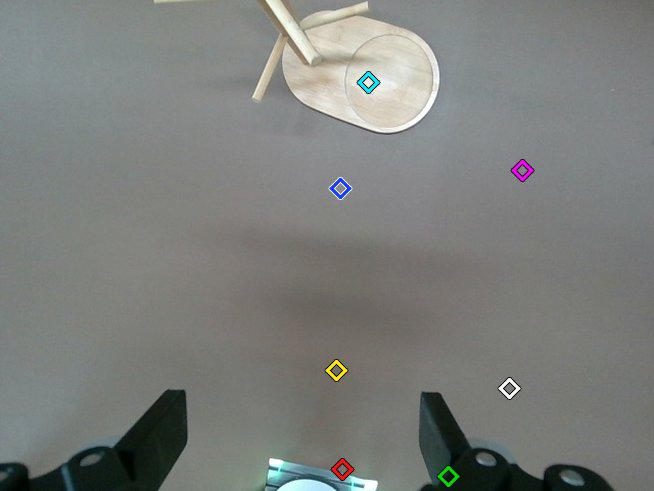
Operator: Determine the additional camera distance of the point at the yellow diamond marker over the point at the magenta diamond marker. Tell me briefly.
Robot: Estimated 10.6cm.
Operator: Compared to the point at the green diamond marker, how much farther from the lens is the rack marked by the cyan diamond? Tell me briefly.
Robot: The gap is 44.0cm.
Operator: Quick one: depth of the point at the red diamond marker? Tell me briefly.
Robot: 70.3cm from the camera.
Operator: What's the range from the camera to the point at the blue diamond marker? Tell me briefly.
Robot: Roughly 58.5cm from the viewpoint.
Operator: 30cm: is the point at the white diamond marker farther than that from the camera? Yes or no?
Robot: Yes.
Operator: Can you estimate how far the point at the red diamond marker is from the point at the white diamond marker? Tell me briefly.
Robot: Roughly 32.2cm in a straight line.
